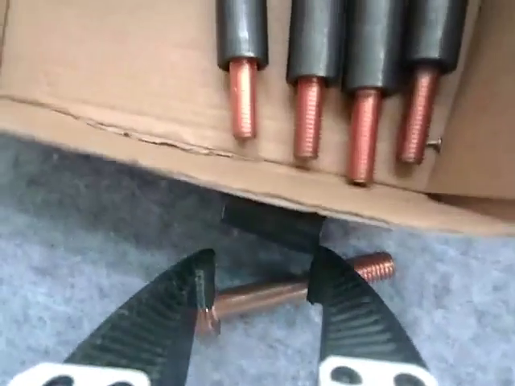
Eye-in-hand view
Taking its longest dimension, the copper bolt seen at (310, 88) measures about 28 millimeters.
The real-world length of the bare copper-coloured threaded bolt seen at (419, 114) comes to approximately 32 millimeters.
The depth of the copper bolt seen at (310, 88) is 123 millimeters.
